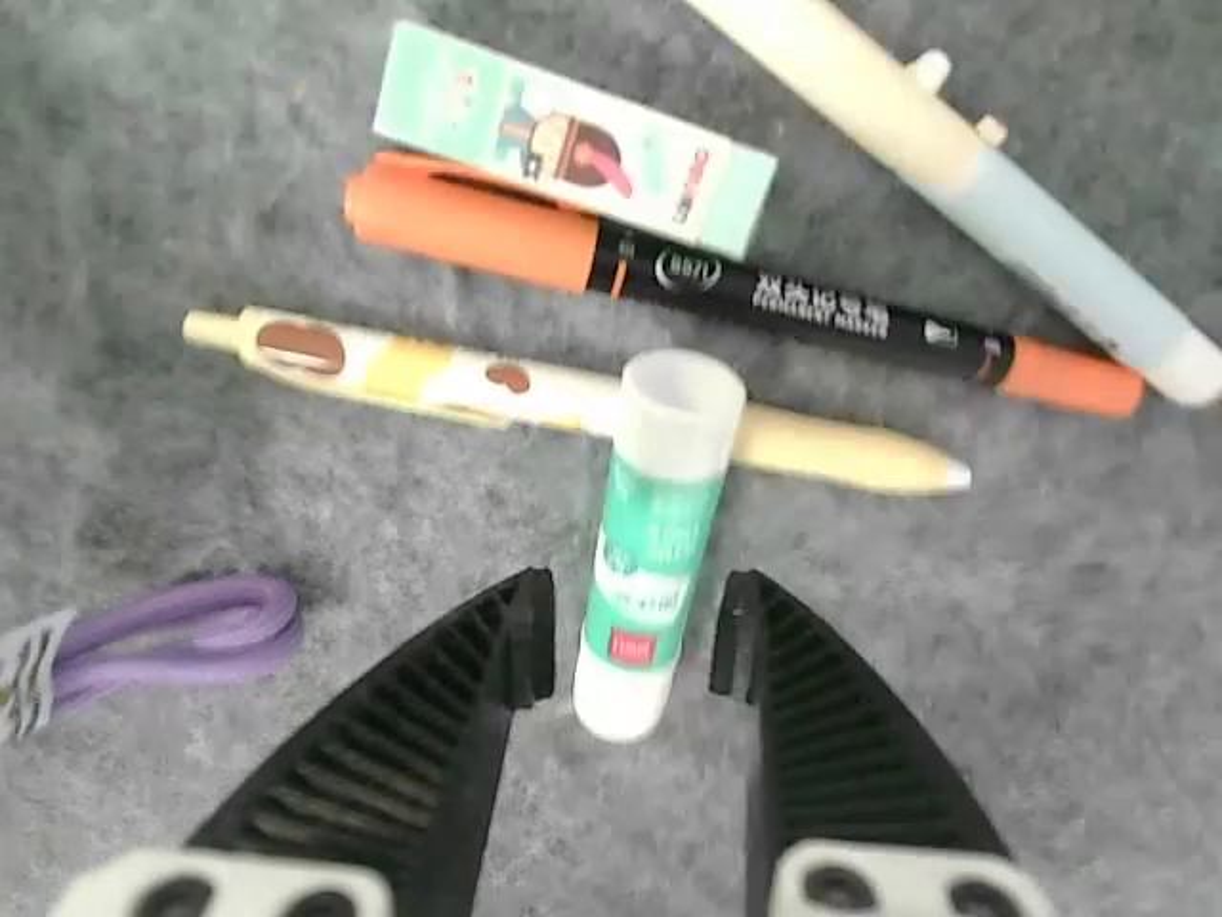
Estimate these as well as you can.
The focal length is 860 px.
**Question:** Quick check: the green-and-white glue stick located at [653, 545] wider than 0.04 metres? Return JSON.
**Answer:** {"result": false}

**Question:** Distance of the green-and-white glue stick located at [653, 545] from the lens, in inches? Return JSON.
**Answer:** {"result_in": 5.8}

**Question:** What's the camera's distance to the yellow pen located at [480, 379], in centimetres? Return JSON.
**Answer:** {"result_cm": 15.5}

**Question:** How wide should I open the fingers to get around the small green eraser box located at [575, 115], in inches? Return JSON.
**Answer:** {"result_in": 0.7}

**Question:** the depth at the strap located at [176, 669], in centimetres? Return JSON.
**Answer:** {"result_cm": 17.0}

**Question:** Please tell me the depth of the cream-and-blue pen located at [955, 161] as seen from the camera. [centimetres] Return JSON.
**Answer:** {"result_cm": 13.7}

